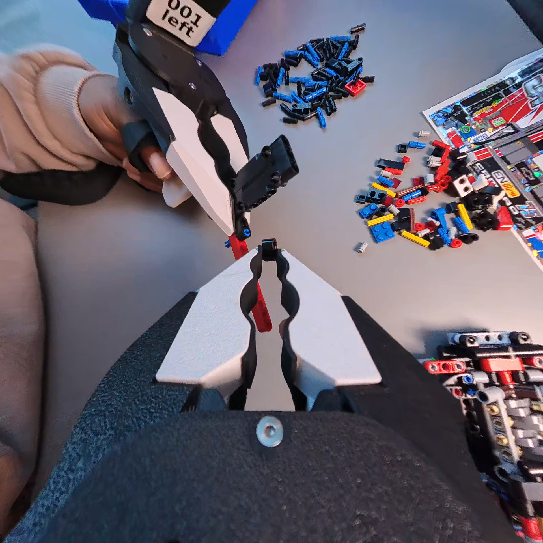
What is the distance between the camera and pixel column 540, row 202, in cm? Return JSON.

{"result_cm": 19.2}

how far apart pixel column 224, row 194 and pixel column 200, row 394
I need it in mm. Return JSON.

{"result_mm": 121}

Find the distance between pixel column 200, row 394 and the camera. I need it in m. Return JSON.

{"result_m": 0.060}

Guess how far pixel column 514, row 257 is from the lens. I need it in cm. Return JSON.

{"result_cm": 18.8}

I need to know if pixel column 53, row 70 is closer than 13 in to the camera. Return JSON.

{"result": true}

